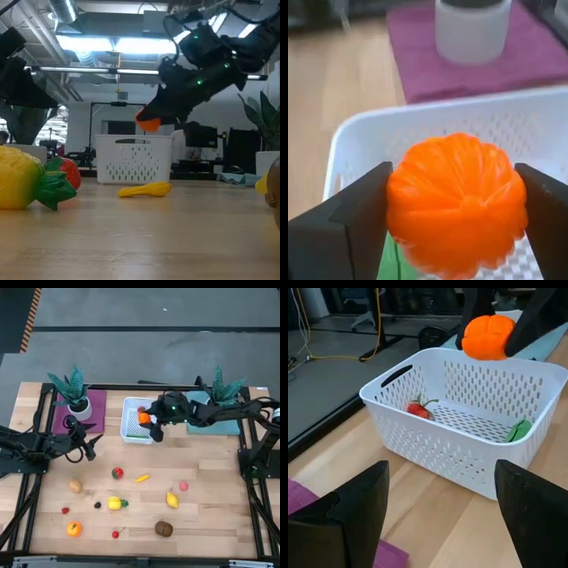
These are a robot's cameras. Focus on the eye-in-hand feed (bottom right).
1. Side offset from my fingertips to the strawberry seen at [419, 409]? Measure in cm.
Left 0.7cm.
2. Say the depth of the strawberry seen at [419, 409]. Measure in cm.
Around 34.9cm.
